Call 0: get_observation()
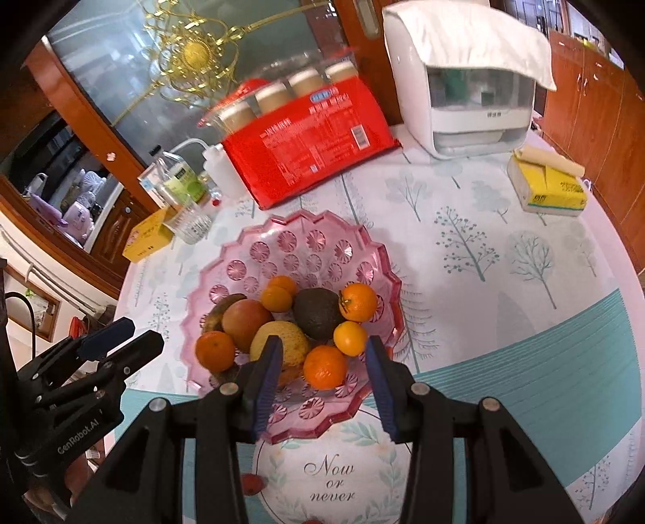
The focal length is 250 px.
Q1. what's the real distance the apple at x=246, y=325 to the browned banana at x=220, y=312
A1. Around 2.1 inches.

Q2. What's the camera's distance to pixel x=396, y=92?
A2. Around 15.9 inches.

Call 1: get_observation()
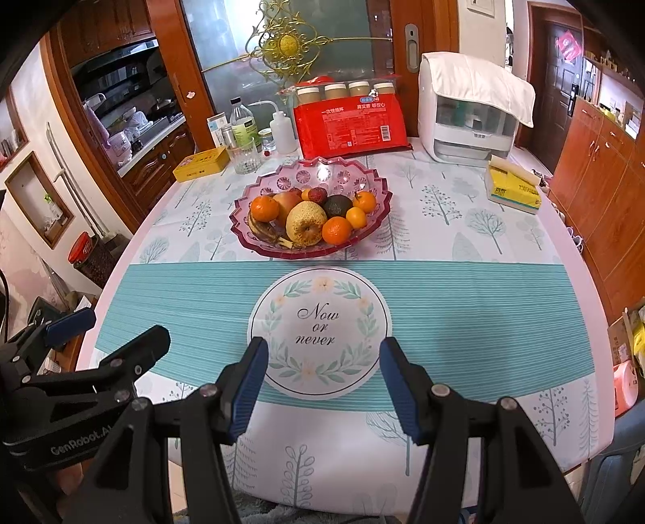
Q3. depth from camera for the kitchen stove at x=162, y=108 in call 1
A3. Around 52.0 inches.

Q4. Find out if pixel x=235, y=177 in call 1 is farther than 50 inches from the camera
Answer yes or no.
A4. No.

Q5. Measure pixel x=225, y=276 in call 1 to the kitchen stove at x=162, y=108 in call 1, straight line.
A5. Around 78.7 inches.

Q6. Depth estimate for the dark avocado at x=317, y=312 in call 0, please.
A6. Around 10.0 inches.

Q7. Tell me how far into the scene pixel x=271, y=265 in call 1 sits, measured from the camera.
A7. Around 16.2 inches.

